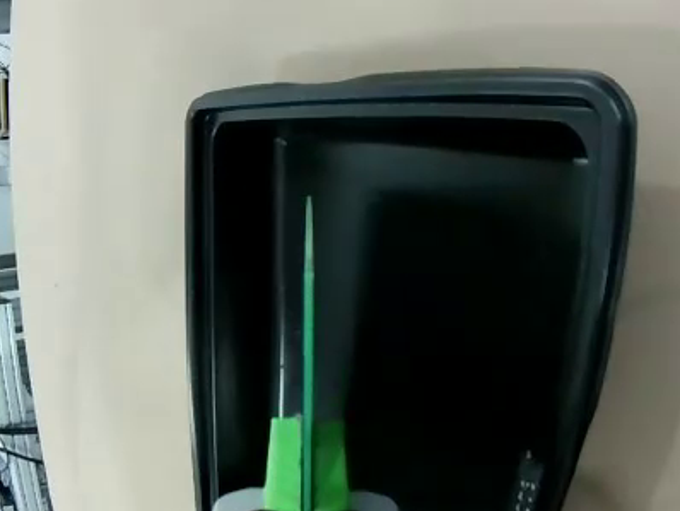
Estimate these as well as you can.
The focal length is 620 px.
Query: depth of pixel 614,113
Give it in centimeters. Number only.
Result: 9.6
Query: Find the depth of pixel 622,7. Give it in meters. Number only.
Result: 0.117
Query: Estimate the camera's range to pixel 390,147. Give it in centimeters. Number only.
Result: 17.0
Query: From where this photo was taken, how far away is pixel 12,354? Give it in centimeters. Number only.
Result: 132.9
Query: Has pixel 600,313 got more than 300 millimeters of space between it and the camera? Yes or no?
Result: No
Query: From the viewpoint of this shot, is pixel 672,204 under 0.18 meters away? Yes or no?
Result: Yes
